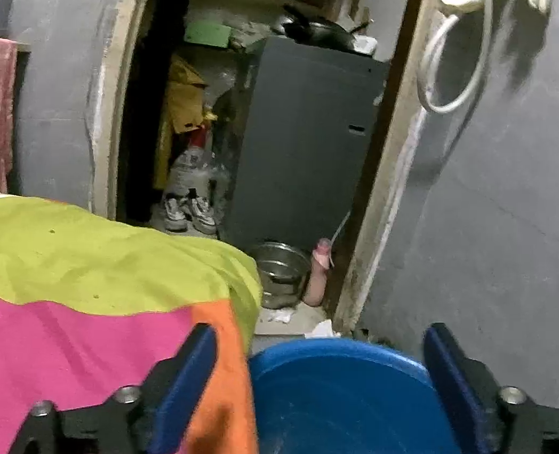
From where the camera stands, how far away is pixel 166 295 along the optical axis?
20.4cm

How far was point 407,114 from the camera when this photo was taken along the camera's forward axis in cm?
73.7

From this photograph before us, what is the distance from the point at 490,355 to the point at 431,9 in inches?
32.59

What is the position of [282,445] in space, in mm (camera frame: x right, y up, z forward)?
(-4, -294, 371)

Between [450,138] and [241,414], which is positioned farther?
[450,138]

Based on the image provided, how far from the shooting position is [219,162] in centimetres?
152.1

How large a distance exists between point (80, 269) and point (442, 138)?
822 millimetres

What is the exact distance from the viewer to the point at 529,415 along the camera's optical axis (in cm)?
5.2

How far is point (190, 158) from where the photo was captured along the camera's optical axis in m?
1.531

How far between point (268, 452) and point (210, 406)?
31.6 cm

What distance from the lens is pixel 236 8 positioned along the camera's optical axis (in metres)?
1.569

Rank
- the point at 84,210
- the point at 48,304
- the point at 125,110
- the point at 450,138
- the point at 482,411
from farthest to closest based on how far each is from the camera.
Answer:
the point at 450,138, the point at 125,110, the point at 84,210, the point at 48,304, the point at 482,411

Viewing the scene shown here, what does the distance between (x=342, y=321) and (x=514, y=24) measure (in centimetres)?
97.0

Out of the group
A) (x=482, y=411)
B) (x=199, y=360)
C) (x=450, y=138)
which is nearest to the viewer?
(x=482, y=411)

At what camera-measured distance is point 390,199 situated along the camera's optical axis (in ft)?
2.662

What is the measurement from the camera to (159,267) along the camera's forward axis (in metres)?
0.234

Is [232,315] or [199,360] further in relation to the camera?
[232,315]

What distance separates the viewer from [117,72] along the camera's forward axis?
583 mm

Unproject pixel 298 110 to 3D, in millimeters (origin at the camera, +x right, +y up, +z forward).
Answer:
(56, 385, 1032)

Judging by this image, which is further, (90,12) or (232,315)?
(90,12)

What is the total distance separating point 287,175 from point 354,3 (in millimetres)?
1202

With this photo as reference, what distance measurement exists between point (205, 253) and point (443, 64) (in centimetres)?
74.1

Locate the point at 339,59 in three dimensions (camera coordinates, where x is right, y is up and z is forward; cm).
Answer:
(18.8, 56.7, 98.9)
